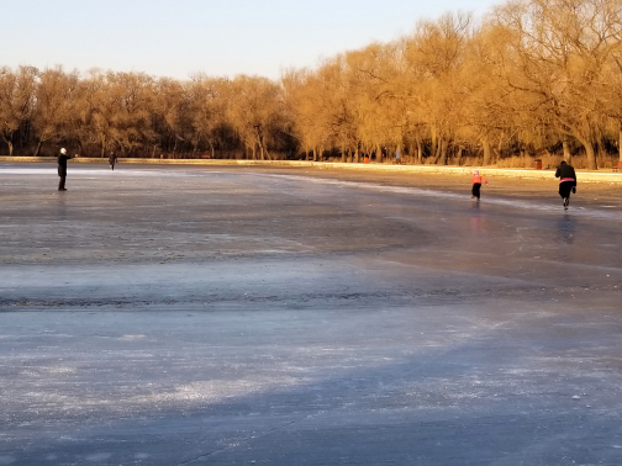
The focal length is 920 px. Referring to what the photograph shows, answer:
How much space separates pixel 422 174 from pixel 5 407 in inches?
2257

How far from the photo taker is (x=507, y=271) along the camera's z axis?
1327 centimetres

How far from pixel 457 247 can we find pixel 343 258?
111 inches

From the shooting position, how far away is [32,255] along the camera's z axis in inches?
549

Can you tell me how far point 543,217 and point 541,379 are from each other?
17.4 m

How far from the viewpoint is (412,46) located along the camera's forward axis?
2914 inches

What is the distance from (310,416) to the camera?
5.80 metres

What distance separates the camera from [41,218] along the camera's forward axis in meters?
20.7

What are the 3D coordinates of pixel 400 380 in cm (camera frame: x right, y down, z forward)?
(63, 105, 681)

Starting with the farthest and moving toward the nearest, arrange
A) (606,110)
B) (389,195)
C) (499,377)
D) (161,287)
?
(606,110), (389,195), (161,287), (499,377)

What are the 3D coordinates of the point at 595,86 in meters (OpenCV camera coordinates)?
(16.30, -8.48, 54.32)

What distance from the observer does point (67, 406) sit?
5.83m

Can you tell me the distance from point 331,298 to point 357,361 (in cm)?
315

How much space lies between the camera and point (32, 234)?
1708cm

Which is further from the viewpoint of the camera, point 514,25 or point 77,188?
point 514,25

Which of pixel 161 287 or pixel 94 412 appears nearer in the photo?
pixel 94 412

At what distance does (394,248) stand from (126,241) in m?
4.72

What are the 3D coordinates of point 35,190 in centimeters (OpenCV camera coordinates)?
(-1020, -155, 3334)

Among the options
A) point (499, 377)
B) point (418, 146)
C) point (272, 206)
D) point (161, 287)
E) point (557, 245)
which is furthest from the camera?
point (418, 146)

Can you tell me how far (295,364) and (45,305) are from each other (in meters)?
3.69

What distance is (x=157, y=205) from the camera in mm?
26144

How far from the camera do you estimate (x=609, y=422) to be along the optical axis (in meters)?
5.85

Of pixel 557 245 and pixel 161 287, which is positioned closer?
pixel 161 287
